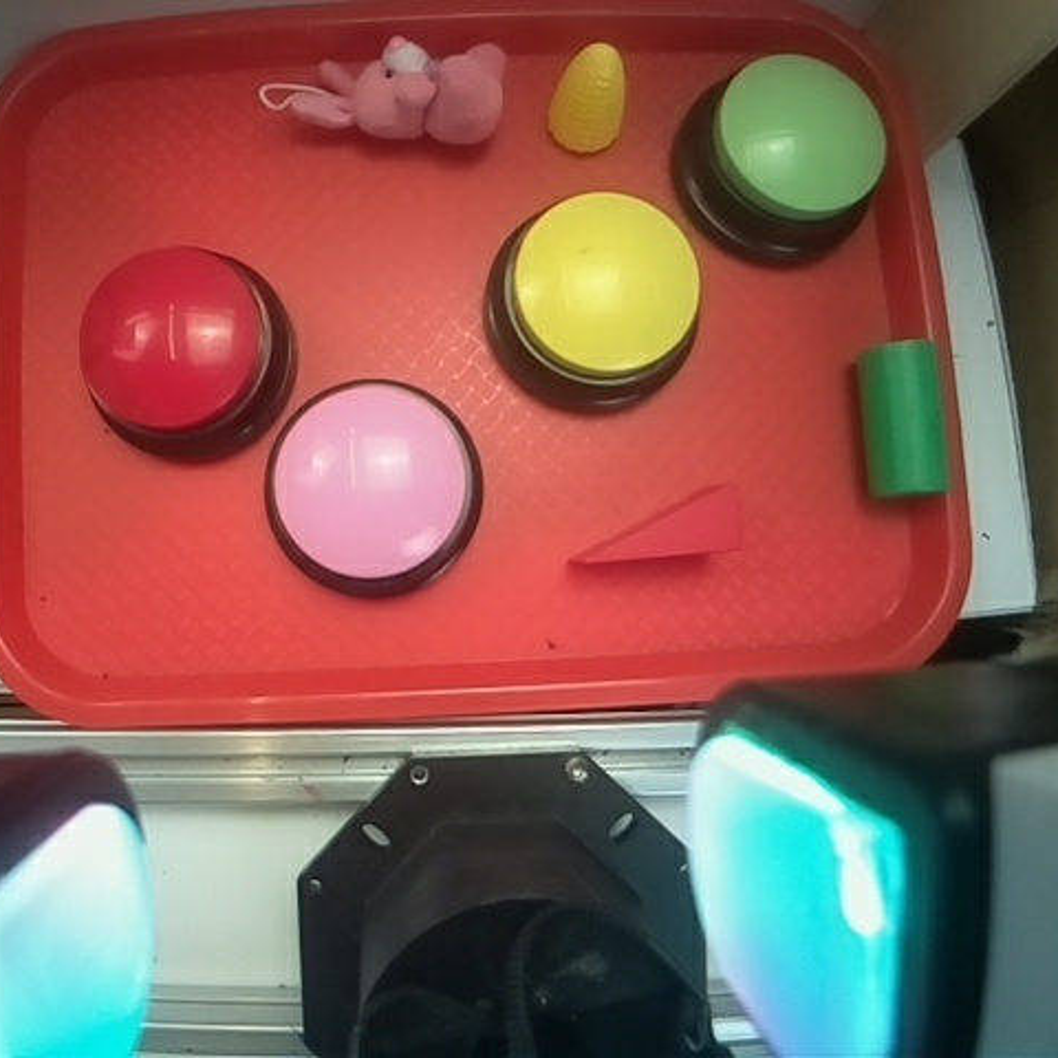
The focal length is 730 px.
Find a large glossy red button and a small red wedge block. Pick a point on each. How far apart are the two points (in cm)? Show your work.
Large glossy red button: at (181, 342), depth ≈ 27.0 cm
Small red wedge block: at (668, 534), depth ≈ 28.0 cm
Difference across the image ≈ 19.8 cm
Depth difference = 28.0 - 27.0 = 1.0 cm
Total distance = sqrt(difference across the image^2 + depth difference^2) = sqrt(19.8^2 + 1.0^2) = 19.8 cm
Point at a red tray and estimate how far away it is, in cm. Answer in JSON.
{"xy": [153, 640], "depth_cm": 30.2}
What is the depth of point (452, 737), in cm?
29.0
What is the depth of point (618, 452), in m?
0.304
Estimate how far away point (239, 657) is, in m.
0.302
